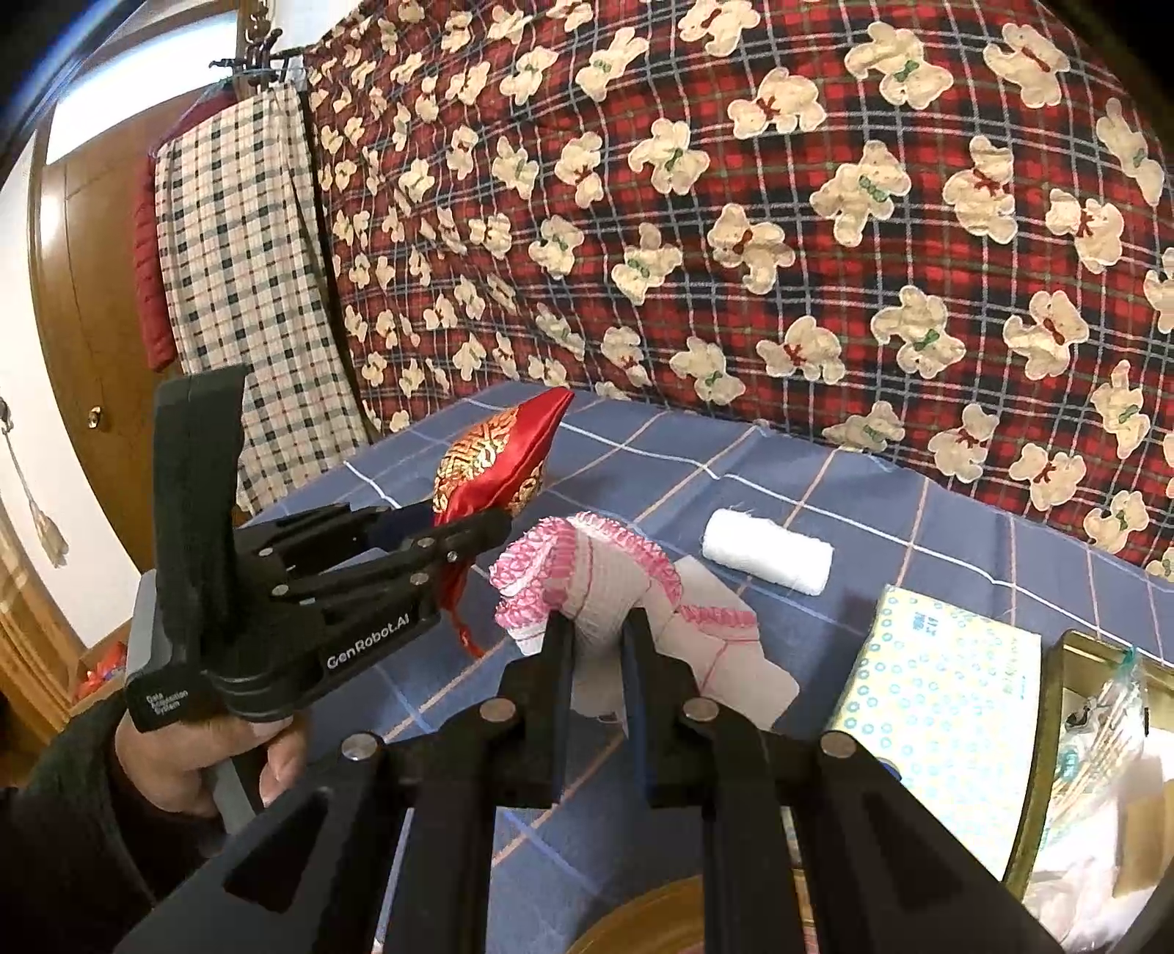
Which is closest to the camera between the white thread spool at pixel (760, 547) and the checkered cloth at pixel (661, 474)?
The white thread spool sits closer.
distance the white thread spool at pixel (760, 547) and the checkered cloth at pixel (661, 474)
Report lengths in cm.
approx 13.2 centimetres
